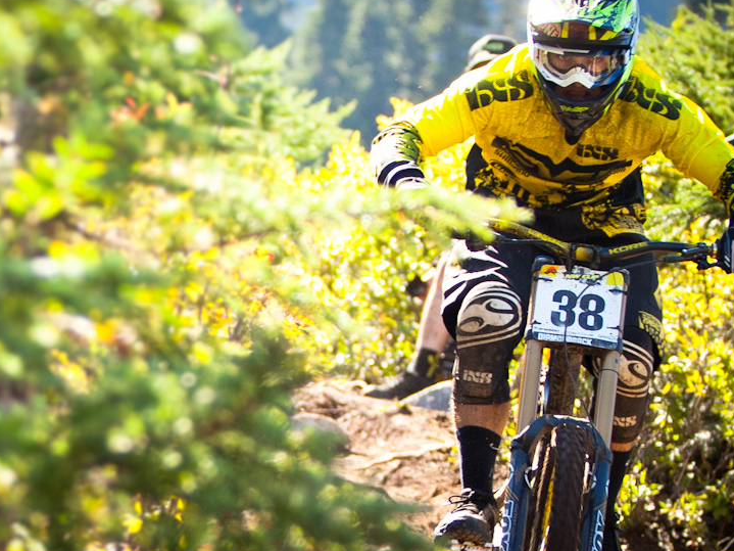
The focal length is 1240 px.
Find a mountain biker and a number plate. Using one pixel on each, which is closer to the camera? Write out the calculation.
Mountain biker: pixel (575, 195), depth ≈ 300.6 cm
Number plate: pixel (578, 306), depth ≈ 264.9 cm
Comparison: 264.9 < 300.6
Closer to the camera: number plate
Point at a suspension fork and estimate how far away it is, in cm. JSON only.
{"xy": [595, 493], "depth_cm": 254.9}
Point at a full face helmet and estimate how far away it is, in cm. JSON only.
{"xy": [582, 38], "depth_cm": 272.8}
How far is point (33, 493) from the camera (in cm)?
169.3
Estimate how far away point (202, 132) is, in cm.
180.8
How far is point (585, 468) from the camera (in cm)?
252.0
